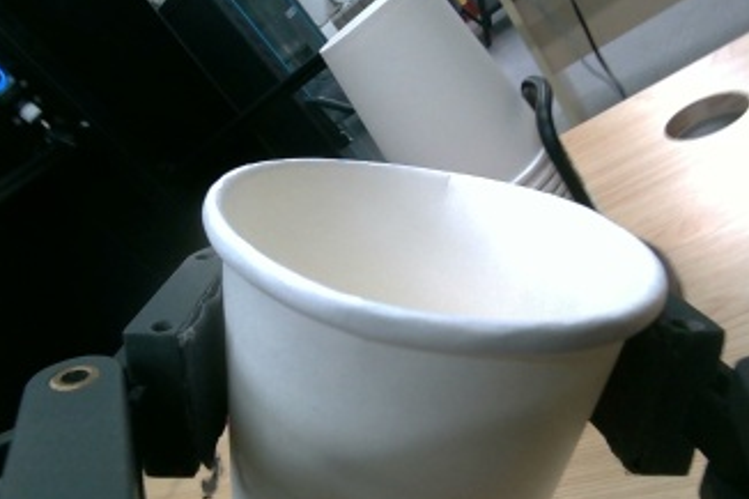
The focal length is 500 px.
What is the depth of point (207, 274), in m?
0.08
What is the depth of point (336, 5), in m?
4.99
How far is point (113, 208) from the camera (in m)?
1.34
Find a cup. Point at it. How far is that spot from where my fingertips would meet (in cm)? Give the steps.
Where the fingertips would meet: pixel (396, 277), depth ≈ 11.2 cm
Cup: pixel (377, 415), depth ≈ 5.8 cm
Ahead = object depth − fingertip depth = 5.8 − 11.2 = -5.4 cm
Right of the fingertips ≈ -0.6 cm
Down from the fingertips ≈ 1.3 cm
Straight-line distance = √(ahead² + right² + down²) = √((-5.4)² + (-0.6)² + 1.3²) = 5.6 cm
